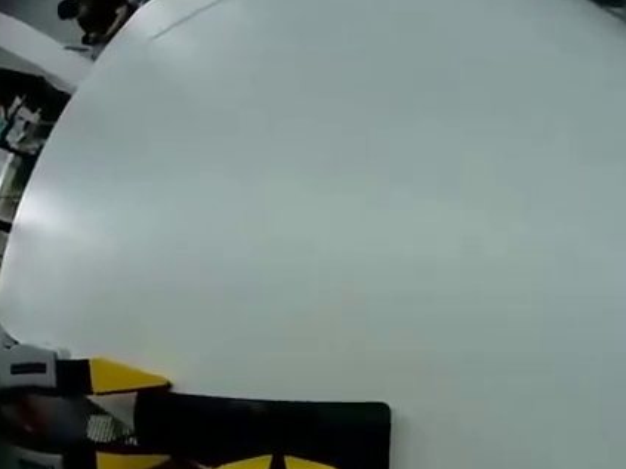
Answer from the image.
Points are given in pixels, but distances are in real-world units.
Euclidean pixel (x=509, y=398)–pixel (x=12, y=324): 64.7 cm
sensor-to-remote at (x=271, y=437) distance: 10.7 cm
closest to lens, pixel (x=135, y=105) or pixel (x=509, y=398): pixel (x=509, y=398)
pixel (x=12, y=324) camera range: 33.5 cm
